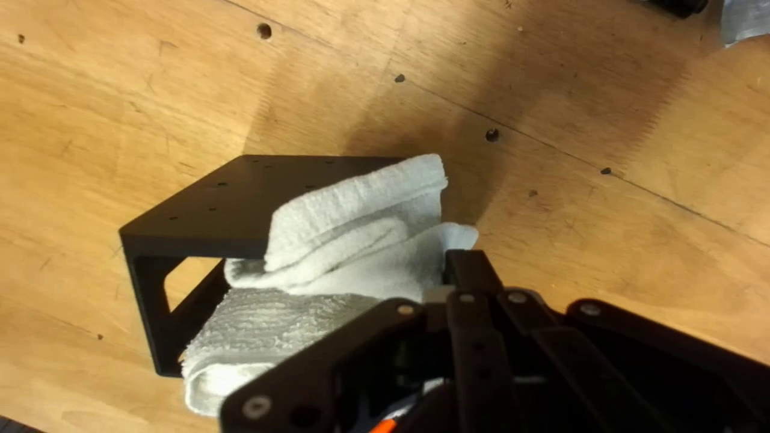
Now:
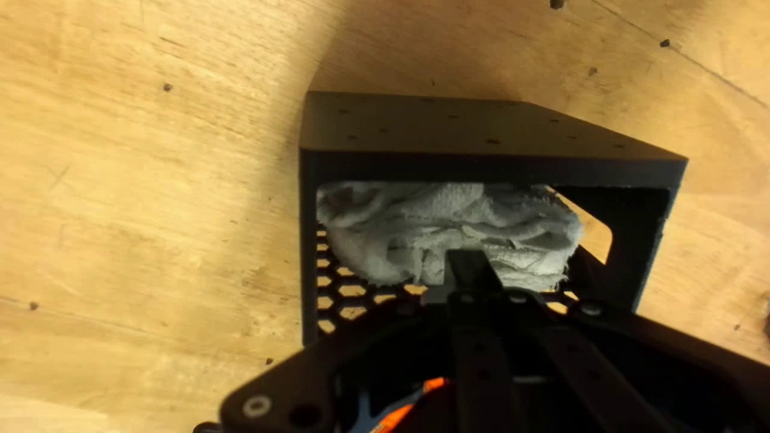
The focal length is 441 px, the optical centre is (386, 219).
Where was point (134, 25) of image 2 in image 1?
[162, 154]
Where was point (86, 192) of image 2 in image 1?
hidden
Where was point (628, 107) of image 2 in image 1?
[572, 224]
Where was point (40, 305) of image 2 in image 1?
[104, 337]
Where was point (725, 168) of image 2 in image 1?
[690, 285]
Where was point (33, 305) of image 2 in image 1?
[100, 336]
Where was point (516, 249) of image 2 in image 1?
hidden
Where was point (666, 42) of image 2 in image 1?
[608, 170]
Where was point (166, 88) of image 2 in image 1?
hidden
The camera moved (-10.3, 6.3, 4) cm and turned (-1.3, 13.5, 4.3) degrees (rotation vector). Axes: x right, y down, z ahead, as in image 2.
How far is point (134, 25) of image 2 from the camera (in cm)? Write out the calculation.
Same point in image 1: (162, 154)
Lens distortion: small
Without the rotation = (162, 154) rotated by (1.3, -13.5, -4.3) degrees = (3, 156)
Disparity in x = 3 − 134 = -131 px
Pixels from centre = 3 − 386 = -383 px
Depth = (focal length × move right − pixels from centre × move ahead) ÷ disparity = (441 × (-10.3) − (-383) × 4) ÷ (-131) = (-4542.3 − (-1532)) ÷ (-131) = -3010.3 ÷ (-131) = 23.0 cm
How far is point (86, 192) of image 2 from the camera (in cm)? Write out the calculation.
Same point in image 1: hidden, so can't triangulate
Depth by eye ≈ 26.0 cm
